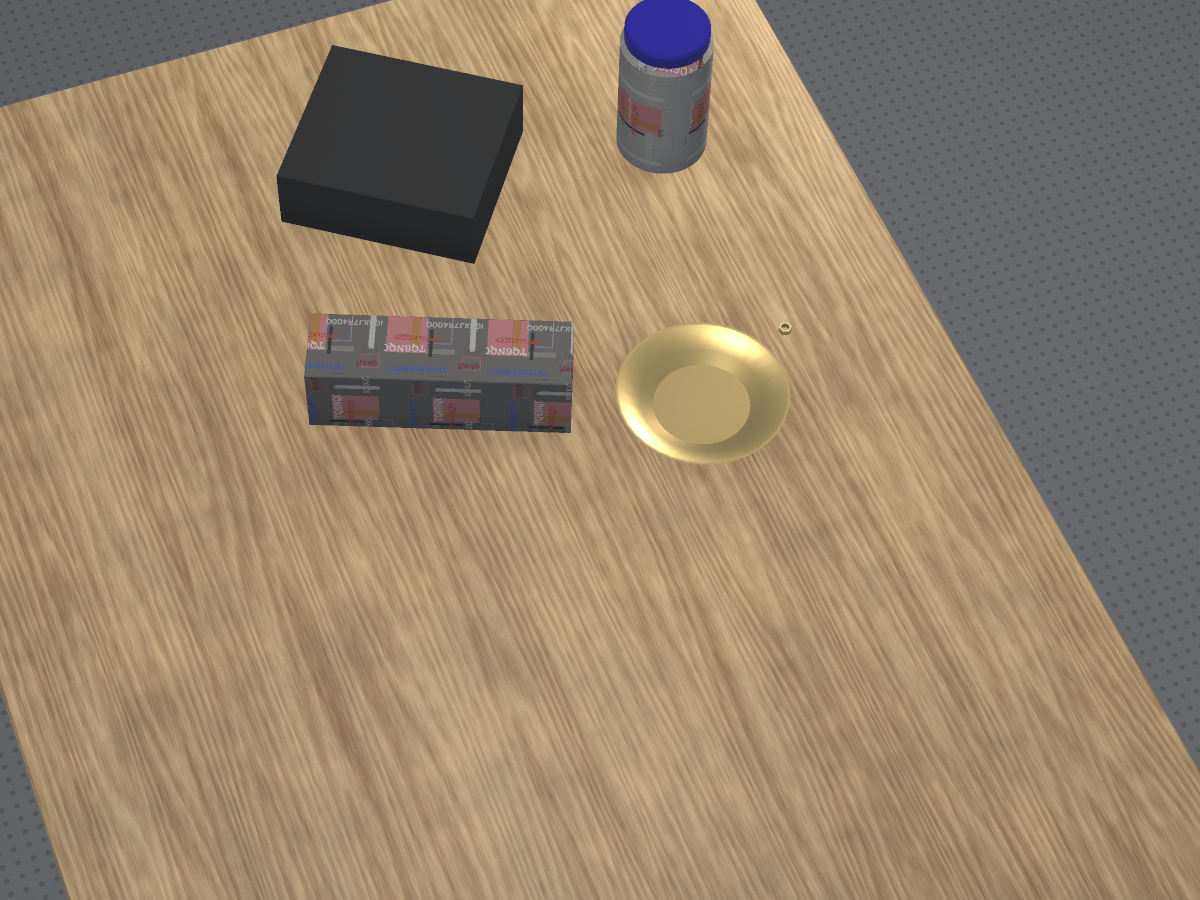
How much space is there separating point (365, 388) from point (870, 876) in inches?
22.02

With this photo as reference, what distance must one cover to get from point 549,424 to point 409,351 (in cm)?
12.9

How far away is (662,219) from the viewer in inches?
97.63

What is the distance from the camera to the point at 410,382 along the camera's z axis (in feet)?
7.54

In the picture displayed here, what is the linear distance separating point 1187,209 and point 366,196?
1.44 meters

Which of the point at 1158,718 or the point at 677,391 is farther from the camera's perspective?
the point at 677,391

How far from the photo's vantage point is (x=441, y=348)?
2.31 metres

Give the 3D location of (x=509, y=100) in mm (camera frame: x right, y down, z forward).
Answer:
(-77, -299, 2471)

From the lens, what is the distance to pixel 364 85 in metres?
2.48

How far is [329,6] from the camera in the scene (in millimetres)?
3679

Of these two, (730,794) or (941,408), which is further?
(941,408)

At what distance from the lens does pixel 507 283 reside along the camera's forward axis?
243.7 centimetres

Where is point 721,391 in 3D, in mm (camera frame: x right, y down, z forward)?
(100, -48, 2373)

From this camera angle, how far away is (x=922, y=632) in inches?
88.59

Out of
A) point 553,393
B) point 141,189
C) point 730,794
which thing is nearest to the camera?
point 730,794

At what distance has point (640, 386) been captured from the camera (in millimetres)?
2366

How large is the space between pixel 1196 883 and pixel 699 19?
0.82 metres
